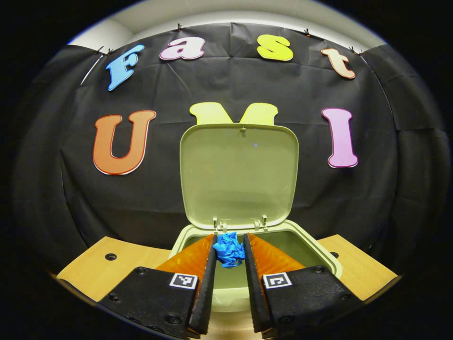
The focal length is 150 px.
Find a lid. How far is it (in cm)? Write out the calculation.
Pixel: (237, 156)
Opposite edges: (180, 176), (296, 176)
Size in pixels = 296 − 180 = 116 px
True size ≈ 18.2 cm
Depth = focal length × true size ÷ size in pixels = 150 × 18.2 ÷ 116 = 23.5 cm
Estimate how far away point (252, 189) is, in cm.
22.9
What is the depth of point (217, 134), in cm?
20.6
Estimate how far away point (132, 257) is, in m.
0.36
